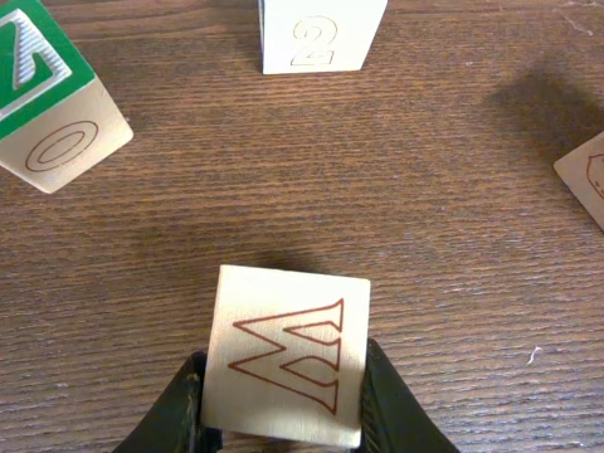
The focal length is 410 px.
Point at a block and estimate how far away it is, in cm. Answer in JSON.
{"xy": [15, 83], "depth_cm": 8.9}
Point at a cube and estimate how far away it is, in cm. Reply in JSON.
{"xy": [317, 32], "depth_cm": 11.1}
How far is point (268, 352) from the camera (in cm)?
7.7
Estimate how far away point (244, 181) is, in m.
0.12
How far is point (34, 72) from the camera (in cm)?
9.0
